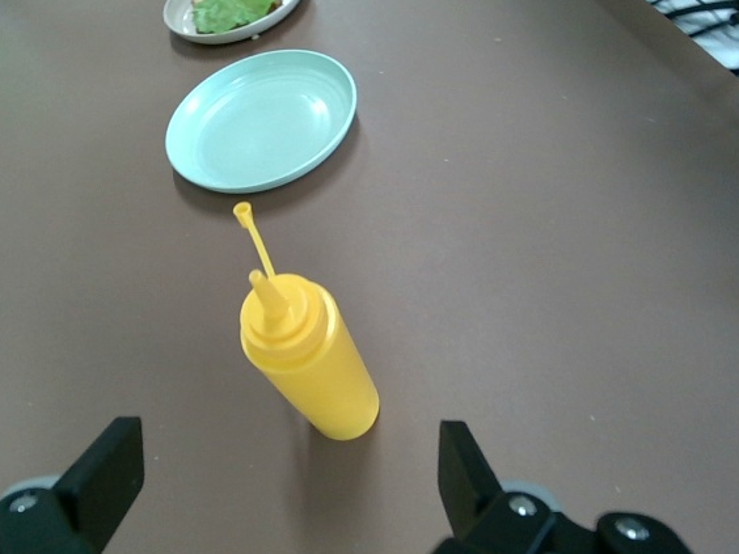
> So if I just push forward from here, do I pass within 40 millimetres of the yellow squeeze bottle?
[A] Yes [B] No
[A] Yes
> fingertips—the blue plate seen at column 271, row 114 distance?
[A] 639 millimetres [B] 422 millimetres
[B] 422 millimetres
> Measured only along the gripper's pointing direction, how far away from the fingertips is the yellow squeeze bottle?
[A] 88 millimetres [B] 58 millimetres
[B] 58 millimetres
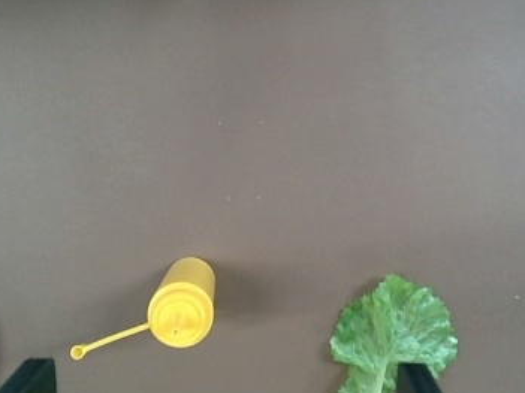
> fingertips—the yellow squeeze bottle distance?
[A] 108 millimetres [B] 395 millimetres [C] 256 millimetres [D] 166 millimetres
[C] 256 millimetres
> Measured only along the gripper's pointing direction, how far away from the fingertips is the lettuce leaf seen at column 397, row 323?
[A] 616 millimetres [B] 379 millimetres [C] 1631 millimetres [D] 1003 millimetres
[B] 379 millimetres
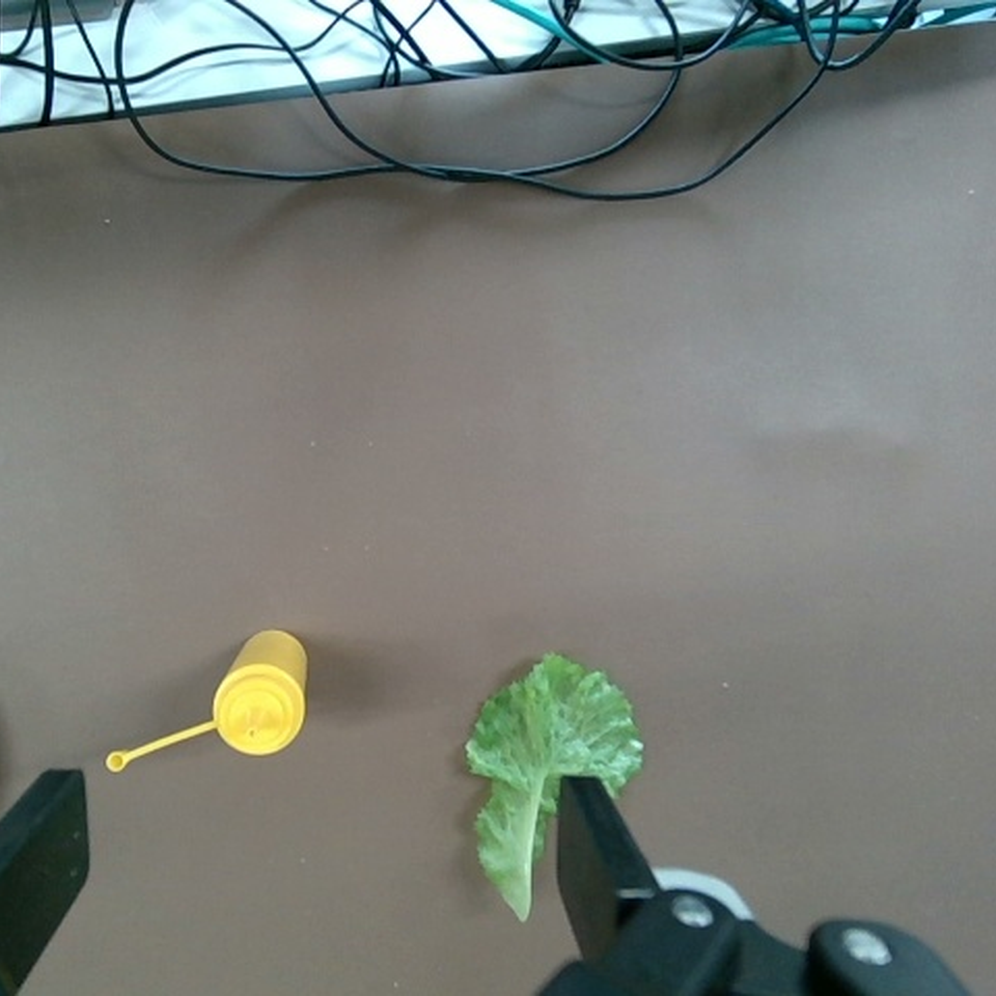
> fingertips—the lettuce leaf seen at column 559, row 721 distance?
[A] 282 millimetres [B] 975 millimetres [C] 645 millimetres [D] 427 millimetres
[D] 427 millimetres
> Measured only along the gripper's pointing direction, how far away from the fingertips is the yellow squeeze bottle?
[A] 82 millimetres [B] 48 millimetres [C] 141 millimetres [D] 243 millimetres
[D] 243 millimetres
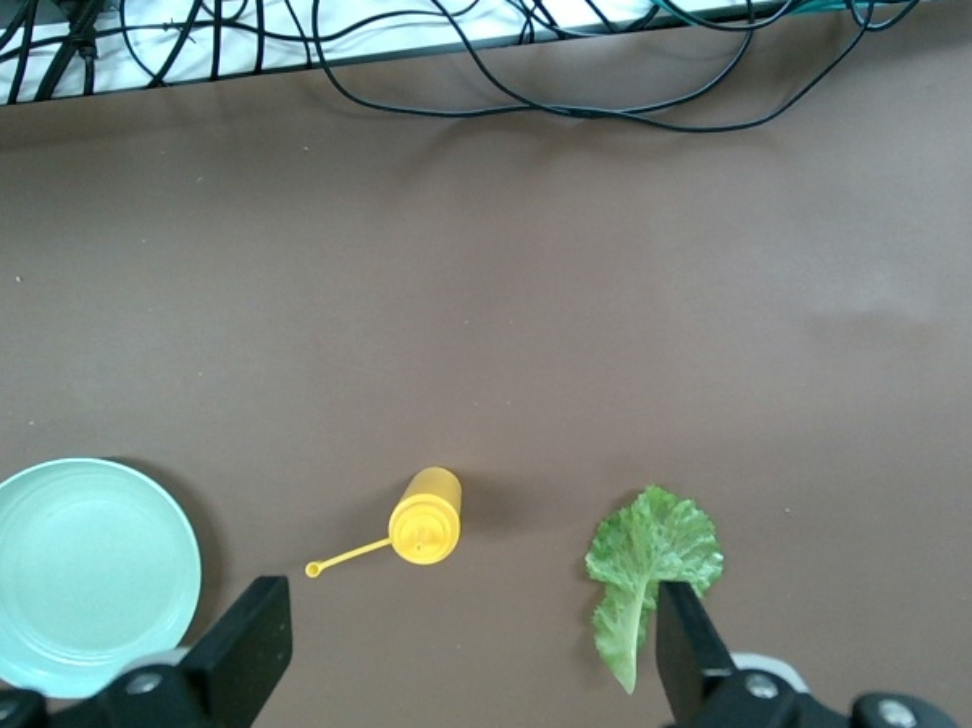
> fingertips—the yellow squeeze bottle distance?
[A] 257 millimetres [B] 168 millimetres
[A] 257 millimetres
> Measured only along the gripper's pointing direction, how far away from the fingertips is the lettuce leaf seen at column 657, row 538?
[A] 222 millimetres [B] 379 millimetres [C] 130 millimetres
[B] 379 millimetres
